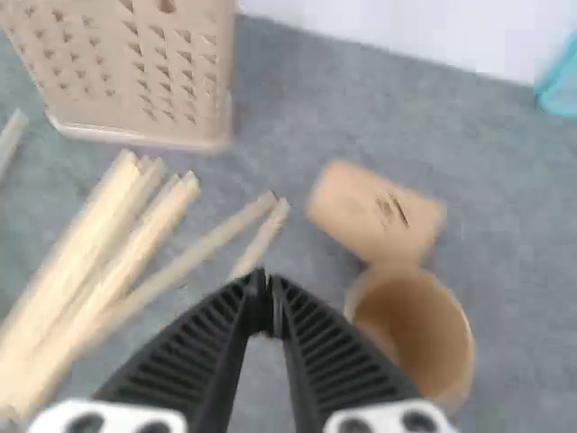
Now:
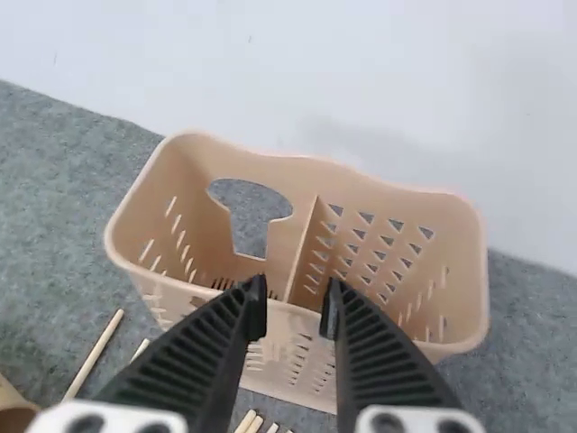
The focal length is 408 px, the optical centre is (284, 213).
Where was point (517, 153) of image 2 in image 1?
out of view
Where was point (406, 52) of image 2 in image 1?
out of view
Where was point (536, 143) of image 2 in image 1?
out of view
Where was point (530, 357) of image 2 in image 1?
[339, 108]
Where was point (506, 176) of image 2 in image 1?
out of view
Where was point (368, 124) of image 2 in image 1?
out of view
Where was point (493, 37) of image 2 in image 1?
out of view
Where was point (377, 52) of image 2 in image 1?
out of view
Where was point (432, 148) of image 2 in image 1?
out of view
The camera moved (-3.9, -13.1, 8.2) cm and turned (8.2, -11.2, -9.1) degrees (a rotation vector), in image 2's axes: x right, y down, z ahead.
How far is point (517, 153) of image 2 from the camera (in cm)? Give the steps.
Match in image 1: out of view, so can't triangulate
Depth by eye: about 27.0 cm
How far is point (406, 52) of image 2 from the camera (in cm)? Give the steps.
Match in image 1: out of view, so can't triangulate
Depth by eye: about 23.9 cm
